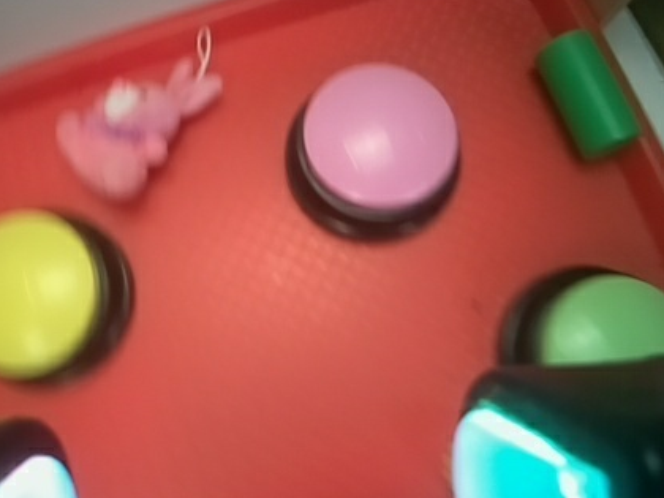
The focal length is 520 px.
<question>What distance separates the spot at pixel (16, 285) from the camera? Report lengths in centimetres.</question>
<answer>about 22.7 cm</answer>
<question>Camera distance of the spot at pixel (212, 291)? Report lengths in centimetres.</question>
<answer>about 26.2 cm</answer>
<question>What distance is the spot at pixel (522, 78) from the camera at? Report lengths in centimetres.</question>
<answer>about 30.3 cm</answer>
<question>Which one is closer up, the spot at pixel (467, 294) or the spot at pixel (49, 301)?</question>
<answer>the spot at pixel (49, 301)</answer>
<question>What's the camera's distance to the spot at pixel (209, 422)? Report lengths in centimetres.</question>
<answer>about 24.8 cm</answer>
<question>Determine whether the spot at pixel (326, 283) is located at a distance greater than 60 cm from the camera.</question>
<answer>nope</answer>
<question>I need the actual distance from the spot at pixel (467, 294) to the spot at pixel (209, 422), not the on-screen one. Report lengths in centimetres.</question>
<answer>about 14.4 cm</answer>
